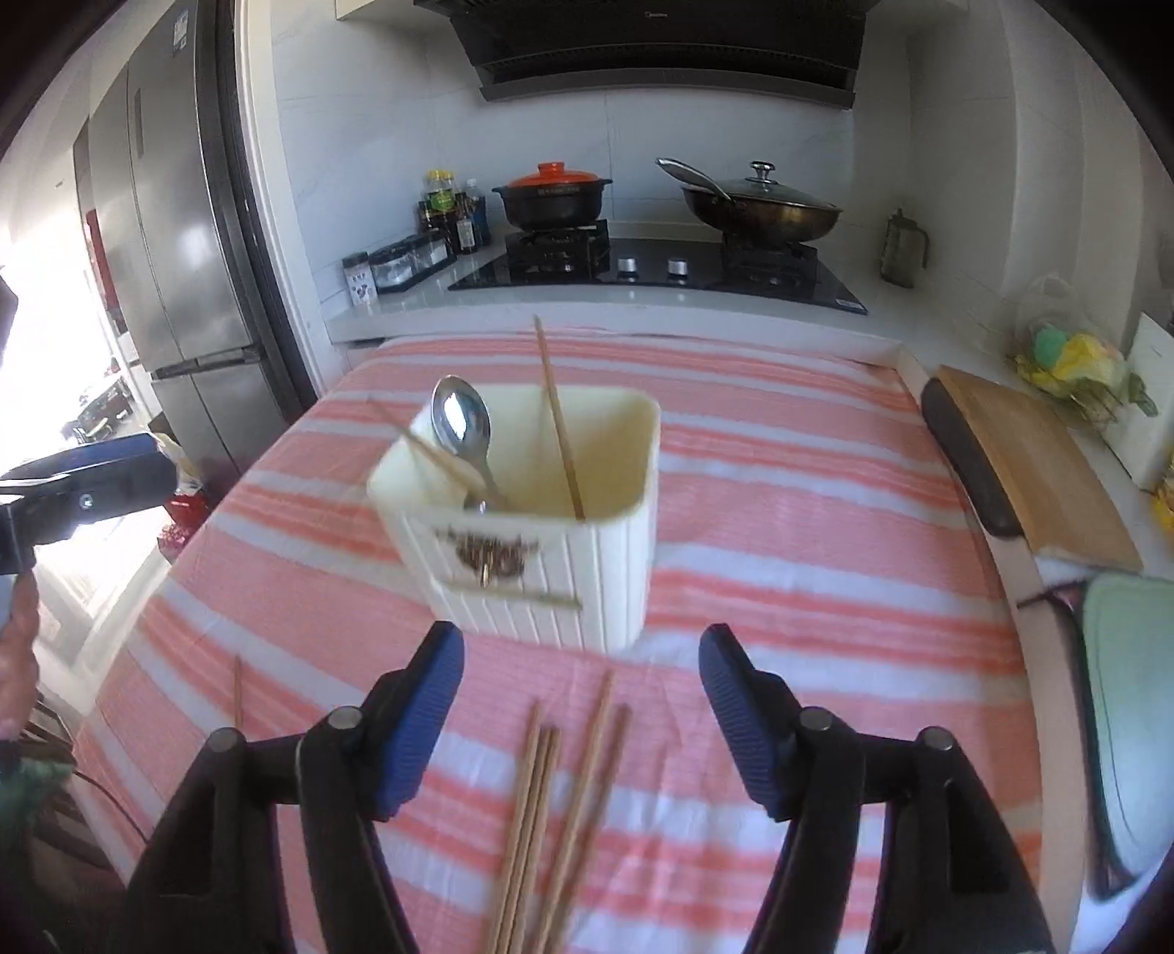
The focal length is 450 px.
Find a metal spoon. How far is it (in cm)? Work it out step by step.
Location: (458, 409)
Endpoints: (437, 439), (490, 432)
Apparent size = sqrt((490 - 437)**2 + (439 - 432)**2) = 53 px
Actual size ~ 3.8 cm
Depth = focal length * actual size / apparent size = 450 * 3.8 / 53 = 32.3 cm
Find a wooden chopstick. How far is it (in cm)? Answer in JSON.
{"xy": [572, 481], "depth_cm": 30.4}
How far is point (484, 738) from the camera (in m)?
0.252
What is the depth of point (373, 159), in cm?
72.0
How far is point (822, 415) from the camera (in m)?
0.469
